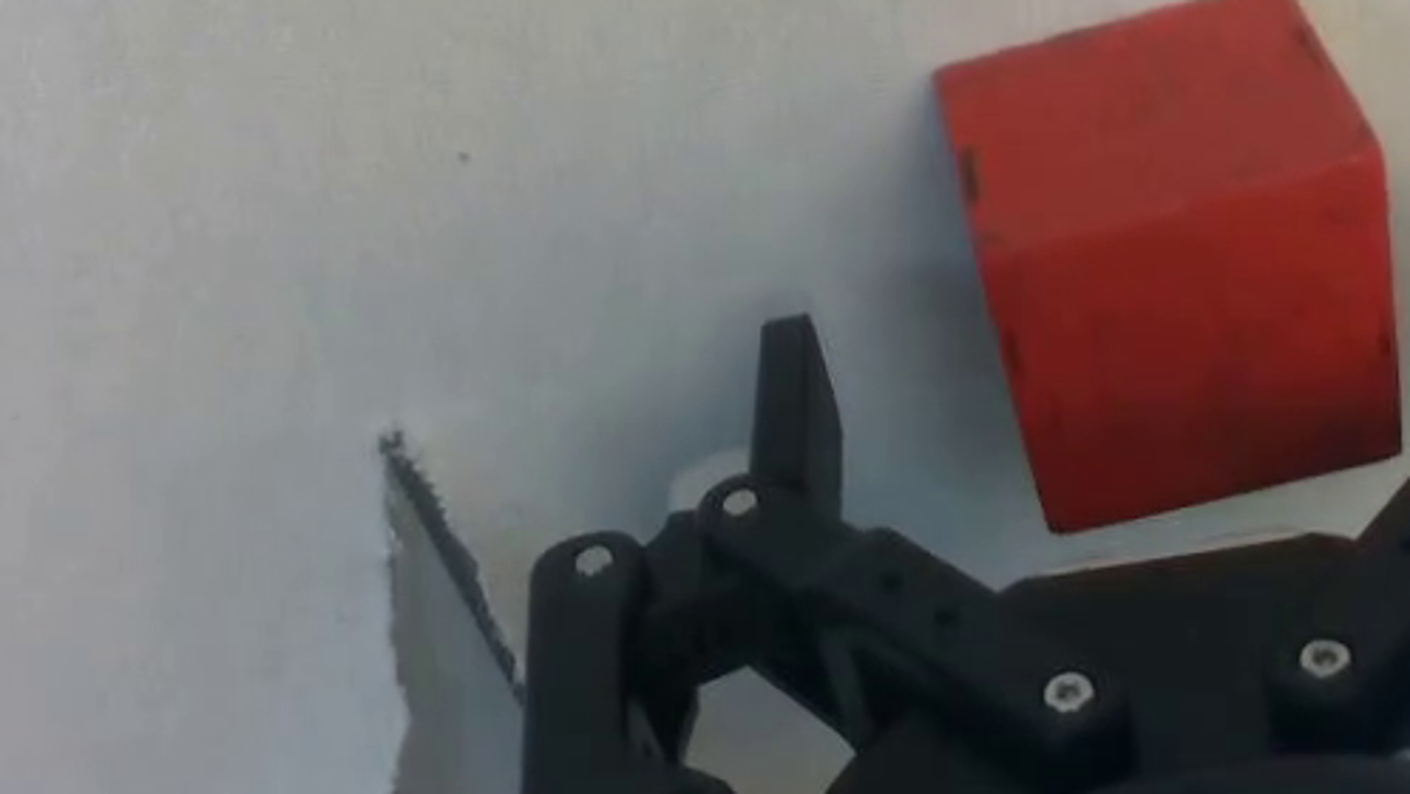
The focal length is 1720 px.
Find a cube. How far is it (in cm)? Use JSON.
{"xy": [1178, 236], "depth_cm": 20.5}
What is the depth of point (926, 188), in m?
0.255
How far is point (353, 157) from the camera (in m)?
0.244
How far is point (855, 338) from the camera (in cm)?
27.1
